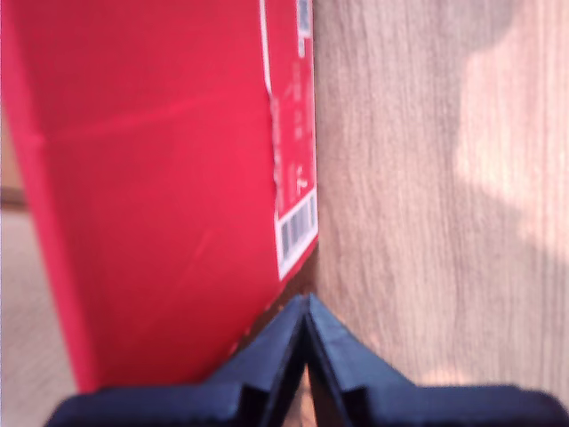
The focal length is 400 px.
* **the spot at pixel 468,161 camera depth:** 13.7 cm
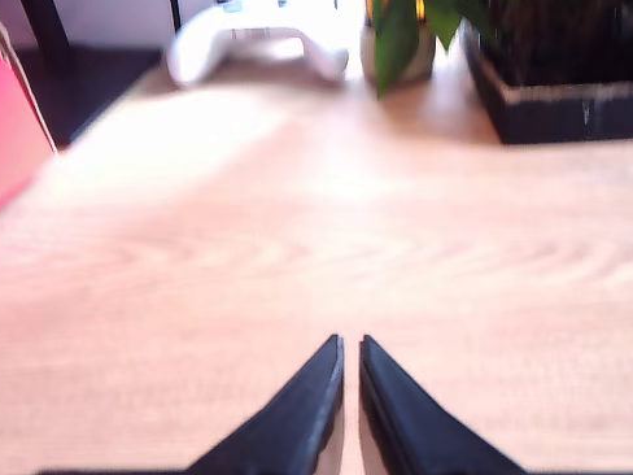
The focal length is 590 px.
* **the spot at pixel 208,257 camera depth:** 33.0 cm
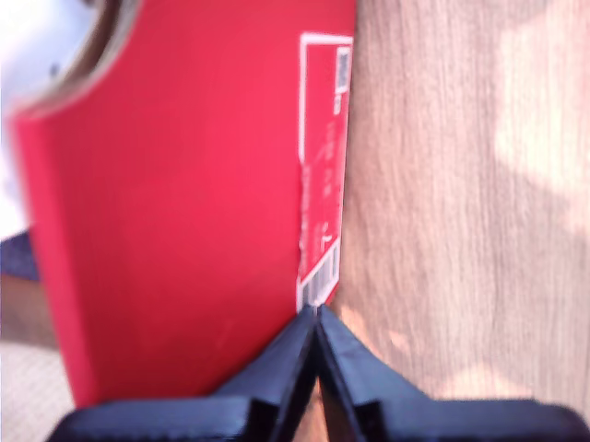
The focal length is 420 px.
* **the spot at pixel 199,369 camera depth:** 7.9 cm
